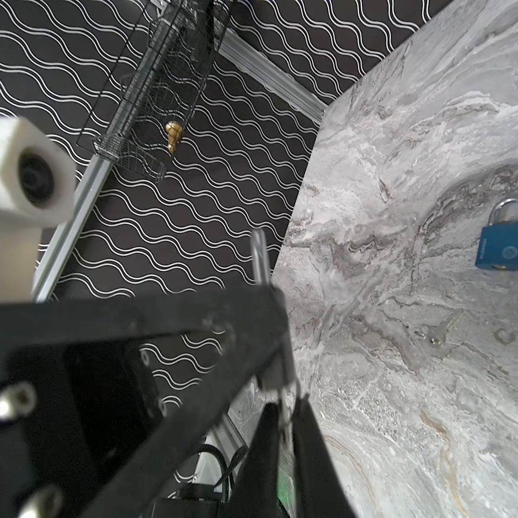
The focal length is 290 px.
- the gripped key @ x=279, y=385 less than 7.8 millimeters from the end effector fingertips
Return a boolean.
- False
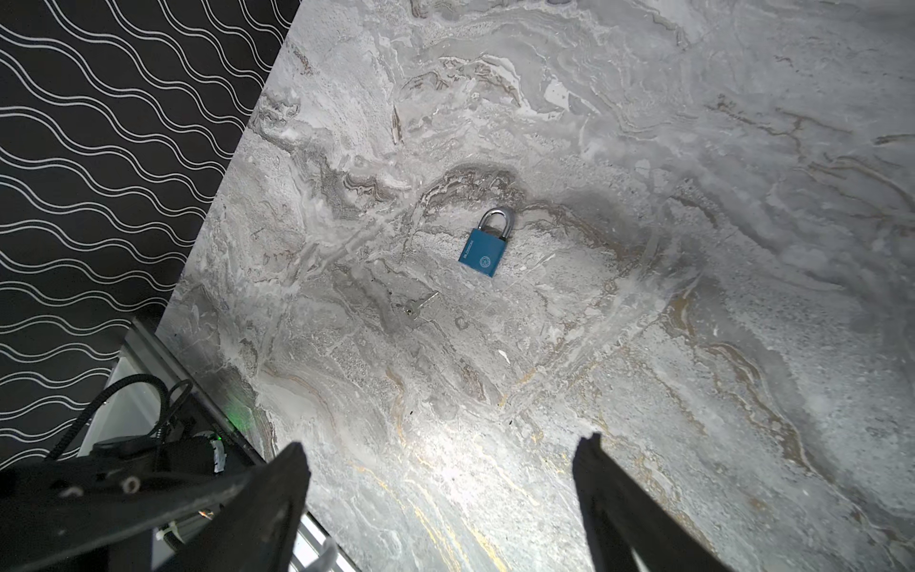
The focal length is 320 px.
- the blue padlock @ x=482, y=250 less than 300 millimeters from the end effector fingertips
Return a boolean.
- True
